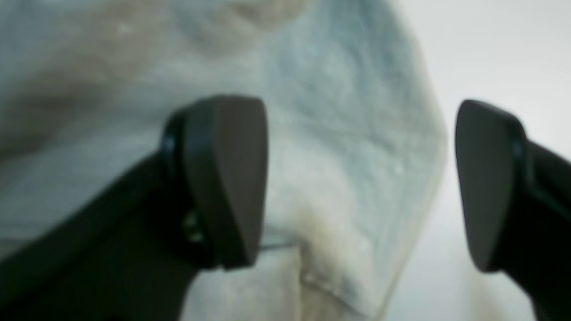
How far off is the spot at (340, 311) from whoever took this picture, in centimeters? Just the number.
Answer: 18.2
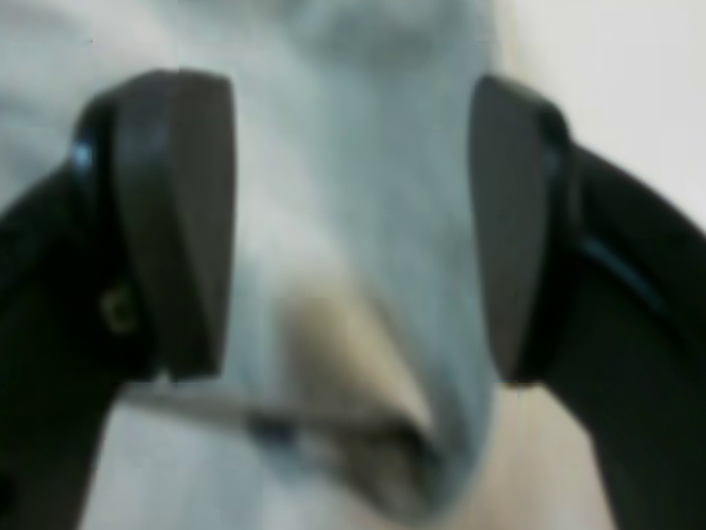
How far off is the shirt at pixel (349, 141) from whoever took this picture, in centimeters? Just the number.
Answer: 17.1
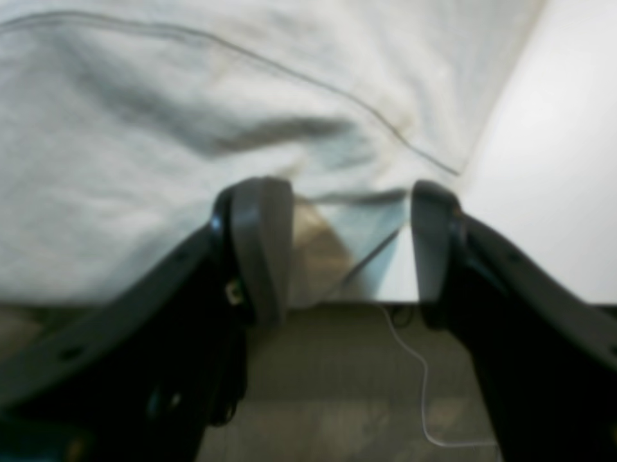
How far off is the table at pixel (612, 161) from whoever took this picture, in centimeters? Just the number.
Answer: 11.5
